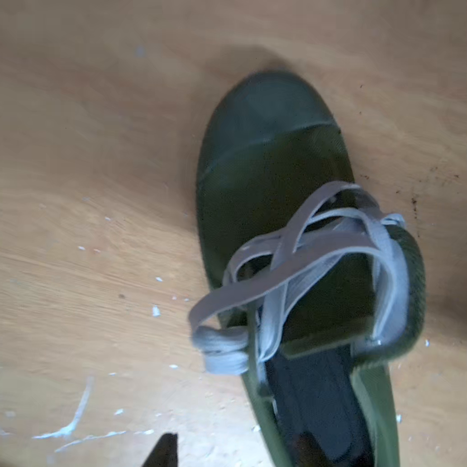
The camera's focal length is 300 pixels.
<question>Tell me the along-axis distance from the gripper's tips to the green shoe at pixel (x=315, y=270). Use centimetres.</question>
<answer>about 5.9 cm</answer>
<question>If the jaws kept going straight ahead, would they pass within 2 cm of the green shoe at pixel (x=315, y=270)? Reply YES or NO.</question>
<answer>NO</answer>
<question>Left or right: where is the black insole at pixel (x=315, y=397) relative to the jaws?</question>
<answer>right</answer>
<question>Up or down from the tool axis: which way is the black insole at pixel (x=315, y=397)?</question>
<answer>down</answer>
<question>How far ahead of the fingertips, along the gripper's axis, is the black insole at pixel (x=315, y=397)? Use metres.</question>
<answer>about 0.059 m</answer>
